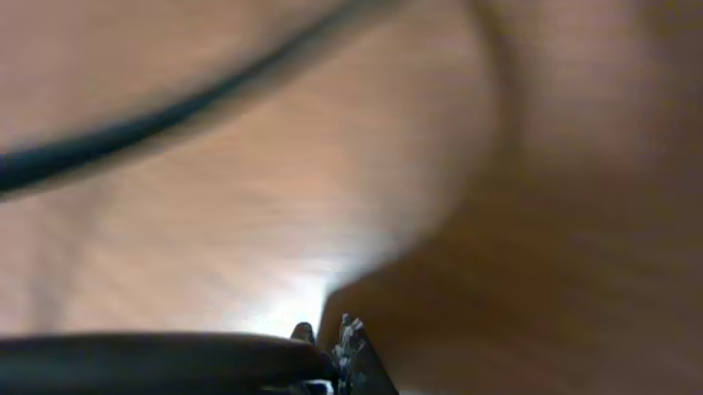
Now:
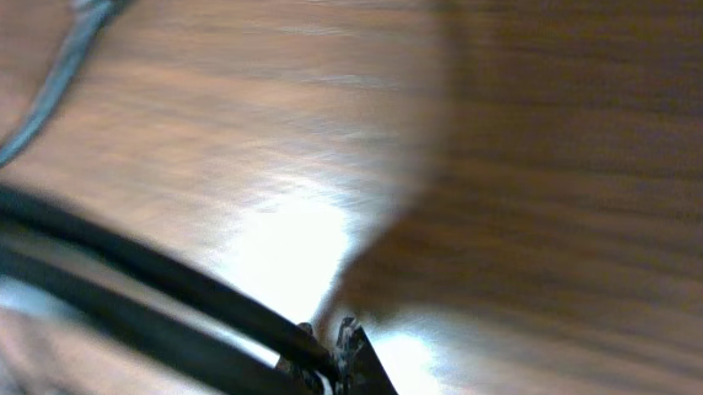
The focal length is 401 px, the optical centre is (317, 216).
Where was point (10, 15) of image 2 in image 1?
out of view
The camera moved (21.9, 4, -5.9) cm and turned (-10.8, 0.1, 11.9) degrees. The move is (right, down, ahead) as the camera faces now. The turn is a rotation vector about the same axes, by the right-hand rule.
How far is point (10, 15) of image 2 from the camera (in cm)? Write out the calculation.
In image 1: out of view, so can't triangulate
Depth ≈ 11.1 cm
